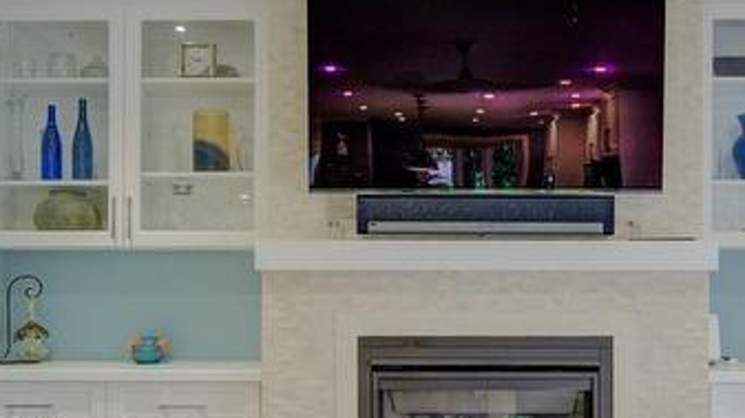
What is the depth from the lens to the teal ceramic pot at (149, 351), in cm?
363.1
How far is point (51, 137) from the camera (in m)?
3.65
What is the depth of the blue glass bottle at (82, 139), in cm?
365.6
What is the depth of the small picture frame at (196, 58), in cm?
364.8
